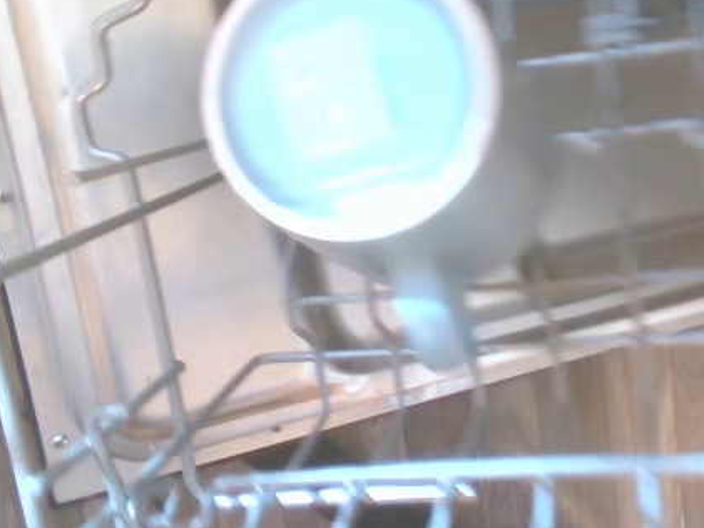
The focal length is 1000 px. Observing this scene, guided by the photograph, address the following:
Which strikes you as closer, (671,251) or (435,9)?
(435,9)

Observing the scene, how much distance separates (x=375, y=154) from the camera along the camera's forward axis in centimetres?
25.4

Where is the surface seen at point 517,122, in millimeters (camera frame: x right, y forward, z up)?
(45, 268, 38)

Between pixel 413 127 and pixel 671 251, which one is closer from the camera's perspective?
pixel 413 127

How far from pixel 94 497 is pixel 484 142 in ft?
1.187

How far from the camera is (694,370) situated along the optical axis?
99.0 centimetres

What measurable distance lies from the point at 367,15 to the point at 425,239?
6.1 cm

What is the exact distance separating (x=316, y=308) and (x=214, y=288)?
0.049 m

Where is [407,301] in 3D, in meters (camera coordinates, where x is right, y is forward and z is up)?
(0.015, 0.280, -0.011)

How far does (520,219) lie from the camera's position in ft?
0.977

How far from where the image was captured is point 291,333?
0.491 meters

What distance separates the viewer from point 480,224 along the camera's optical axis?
270mm

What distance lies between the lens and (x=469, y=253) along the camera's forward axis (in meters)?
0.282

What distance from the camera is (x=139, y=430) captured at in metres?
0.493

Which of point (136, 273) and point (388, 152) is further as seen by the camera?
point (136, 273)

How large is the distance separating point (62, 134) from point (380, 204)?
0.836ft

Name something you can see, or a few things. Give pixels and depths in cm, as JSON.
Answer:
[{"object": "grey mug cup", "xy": [352, 96], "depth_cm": 25.9}]

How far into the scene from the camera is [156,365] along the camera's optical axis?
1.603 ft
